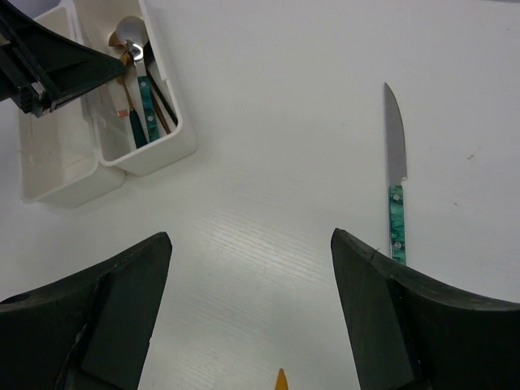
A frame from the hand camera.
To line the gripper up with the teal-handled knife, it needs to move 14.2 cm to the right.
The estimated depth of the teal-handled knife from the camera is 32.5 cm.
